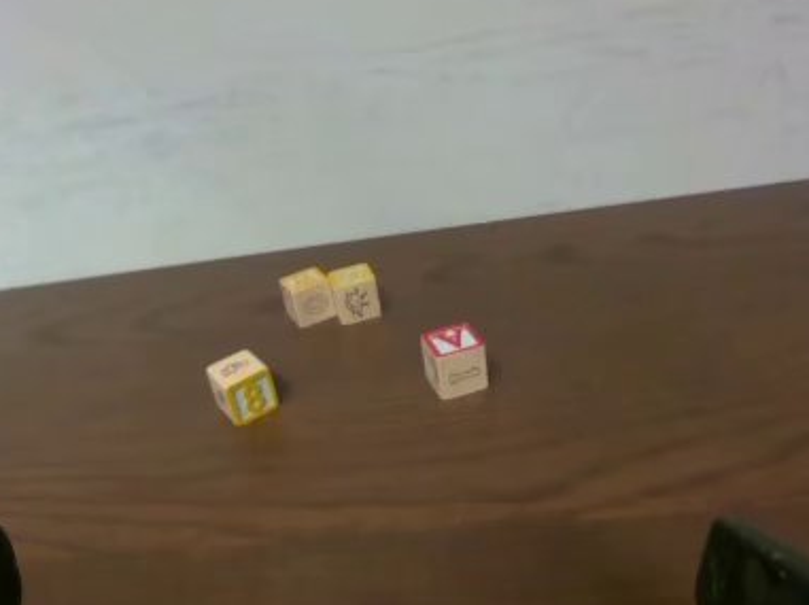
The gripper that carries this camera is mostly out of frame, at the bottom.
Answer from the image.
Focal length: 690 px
I need the approach-axis distance from the fingertips to the single cube seen at (x=243, y=385). No need to be exact. Tell me briefly.

About 28cm, forward only.

If we only count the gripper's forward direction, how far is the red-V cube seen at (x=455, y=359) from the fingertips? No need to be exact. Tell me briefly.

The red-V cube seen at (x=455, y=359): 28cm.

How far is the red-V cube seen at (x=455, y=359) laterally from where the fingertips are? No need to be exact. Tell me briefly.

Something like 6cm right.

The single cube seen at (x=243, y=385) sideways from the fingers: how far? No need to be exact. Tell me briefly.

6cm left, roughly.

